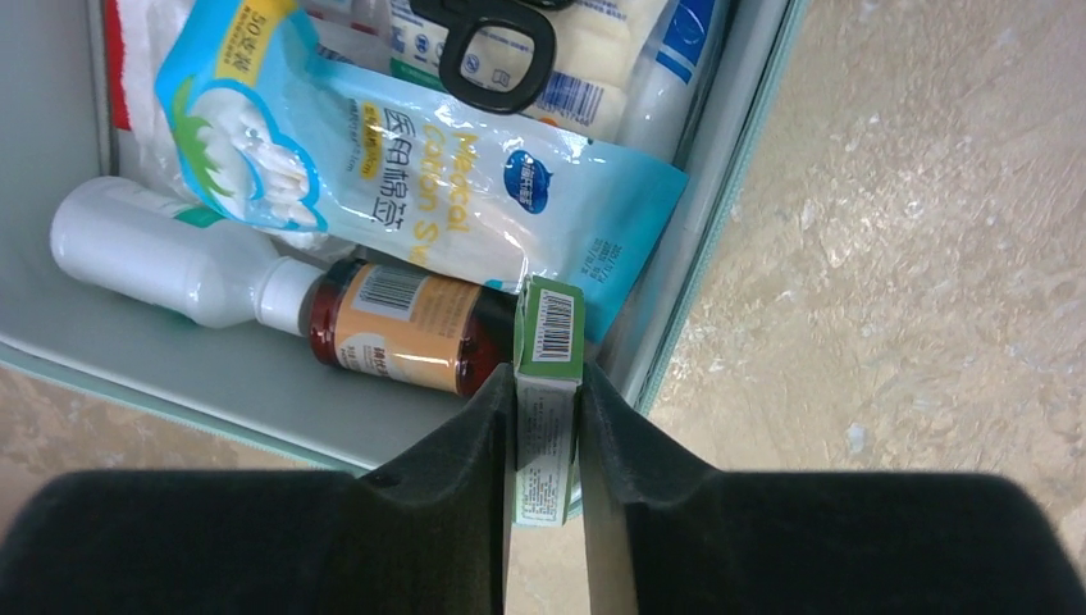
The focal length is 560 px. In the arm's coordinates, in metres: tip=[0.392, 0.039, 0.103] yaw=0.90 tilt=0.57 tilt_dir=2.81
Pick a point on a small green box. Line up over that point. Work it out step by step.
Small green box: pixel (548, 352)
Spot straight below the gripper: (547, 373)
Gap right in the image: about 0.005 m
Gap up in the image: about 0.015 m
Image right, in the arm's axes = (cos(yaw), sin(yaw)) = (cos(0.90), sin(0.90)) = (0.622, 0.783)
Image up, in the arm's axes = (-sin(yaw), cos(yaw)) = (-0.783, 0.622)
Move = gap right * image right + gap up * image up = 0.005 * (0.622, 0.783) + 0.015 * (-0.783, 0.622) = (-0.009, 0.013) m
New position = tip + move = (0.392, 0.039) + (-0.009, 0.013) = (0.383, 0.052) m
Distance to move = sqrt((-0.009)^2 + 0.013^2) = 0.016 m
Lined up before moving (within 0.02 m)? 0.016 < 0.02, so yes
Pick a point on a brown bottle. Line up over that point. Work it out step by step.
Brown bottle: pixel (409, 326)
Spot straight below the gripper: (547, 373)
Gap right in the image: about -0.060 m
Gap up in the image: about -0.007 m (measured in the arm's xy plane; from this camera angle, the point appears above the landing spot)
Image right, in the arm's axes = (cos(yaw), sin(yaw)) = (cos(0.90), sin(0.90)) = (0.622, 0.783)
Image up, in the arm's axes = (-sin(yaw), cos(yaw)) = (-0.783, 0.622)
Move = gap right * image right + gap up * image up = -0.060 * (0.622, 0.783) + (-0.007) * (-0.783, 0.622) = (-0.032, -0.051) m
New position = tip + move = (0.392, 0.039) + (-0.032, -0.051) = (0.360, -0.012) m
Distance to move = sqrt((-0.032)^2 + (-0.051)^2) = 0.060 m
Lined up before moving (within 0.02 m)? 0.060 >= 0.02, so no
